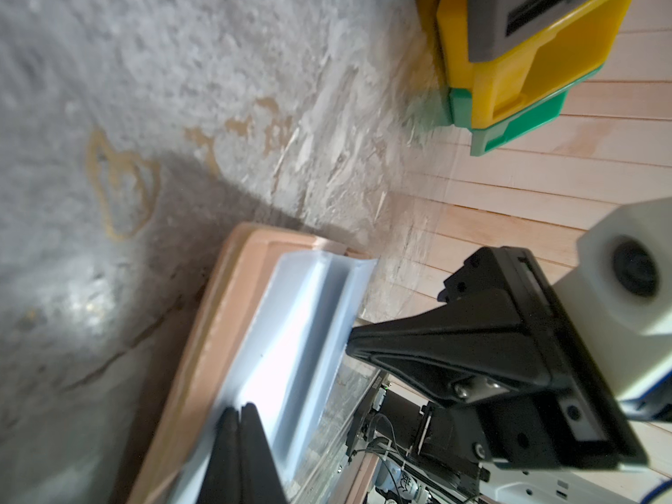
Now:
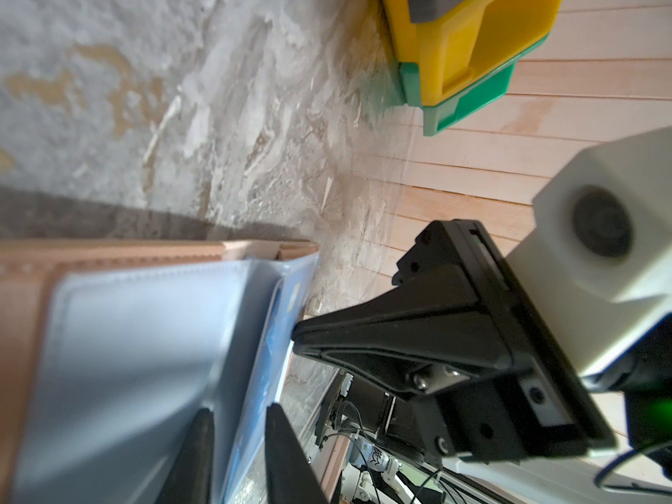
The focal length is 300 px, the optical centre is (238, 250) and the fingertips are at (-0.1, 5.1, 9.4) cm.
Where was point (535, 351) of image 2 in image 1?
[574, 373]
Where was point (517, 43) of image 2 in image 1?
[570, 73]
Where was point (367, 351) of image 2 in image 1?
[413, 358]
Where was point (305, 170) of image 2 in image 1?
[366, 184]
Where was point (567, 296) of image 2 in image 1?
[604, 326]
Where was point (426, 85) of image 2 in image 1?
[477, 112]
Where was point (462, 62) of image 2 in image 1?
[514, 90]
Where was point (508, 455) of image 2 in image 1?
[542, 464]
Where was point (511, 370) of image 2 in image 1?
[549, 387]
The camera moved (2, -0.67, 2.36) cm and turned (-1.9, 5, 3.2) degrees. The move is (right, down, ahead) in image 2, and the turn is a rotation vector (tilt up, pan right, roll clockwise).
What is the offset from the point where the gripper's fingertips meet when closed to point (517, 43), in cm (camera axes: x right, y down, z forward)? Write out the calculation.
Same point in image 1: (570, 73)
Lens distortion: small, but non-square pixels can throw off triangulation
Depth by eye ~ 18.4 cm
Right of the camera ~ 17.1 cm
Down from the camera ~ -11.9 cm
From the fingertips = (right, down, depth) - fingertips = (17.1, -11.9, 18.4) - (-0.1, 5.1, 9.4) = (17.2, -17.0, 9.0) cm
Between the fingers? no
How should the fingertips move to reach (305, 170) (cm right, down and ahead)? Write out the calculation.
Same point in image 1: (366, 184)
Lens distortion: small
Without the rotation = (366, 184) rotated by (1.9, -5, -3.2) degrees = (333, 170)
Parallax in x = 333 - 305 = 28 px
Pixels from centre = 333 - 238 = 95 px
Depth = (focal length * move right - pixels from centre * move ahead) / parallax = (300 * 2 - 95 * 2.36) / 28 = (600 - 224.2) / 28 = 375.8 / 28 = 13.4 cm
Right of the camera ~ 3.0 cm
Down from the camera ~ -3.4 cm
From the fingertips = (right, down, depth) - fingertips = (3.0, -3.4, 13.4) - (-0.1, 5.1, 9.4) = (3.1, -8.5, 4.0) cm
Between the fingers? no
